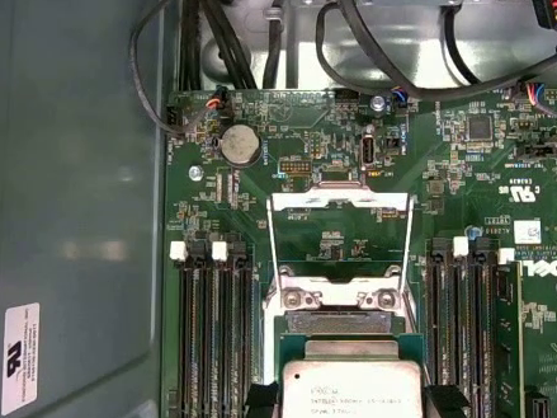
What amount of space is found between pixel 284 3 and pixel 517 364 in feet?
0.722

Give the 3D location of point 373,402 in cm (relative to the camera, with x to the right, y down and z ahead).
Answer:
(2.8, 5.7, 14.6)

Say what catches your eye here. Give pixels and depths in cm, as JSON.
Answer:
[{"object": "cpu cover", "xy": [338, 203], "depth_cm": 25.6}]

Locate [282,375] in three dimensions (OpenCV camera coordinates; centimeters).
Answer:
(0.1, 4.9, 14.9)

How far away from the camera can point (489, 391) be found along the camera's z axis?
0.236 m

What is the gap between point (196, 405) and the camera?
0.255 meters

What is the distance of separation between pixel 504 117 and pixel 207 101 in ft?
0.506

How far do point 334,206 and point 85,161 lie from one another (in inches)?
4.65

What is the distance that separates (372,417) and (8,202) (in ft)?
0.399

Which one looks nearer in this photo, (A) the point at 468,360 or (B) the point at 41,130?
(B) the point at 41,130

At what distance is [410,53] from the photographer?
269 millimetres

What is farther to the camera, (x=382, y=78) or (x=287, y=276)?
(x=382, y=78)

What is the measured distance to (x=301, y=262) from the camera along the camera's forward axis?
0.255 metres

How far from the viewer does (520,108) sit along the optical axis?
0.808 feet

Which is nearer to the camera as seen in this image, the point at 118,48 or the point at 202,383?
the point at 118,48

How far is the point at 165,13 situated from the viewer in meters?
0.270

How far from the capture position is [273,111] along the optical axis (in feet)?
0.864

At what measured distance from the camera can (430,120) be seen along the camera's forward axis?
25.2 centimetres
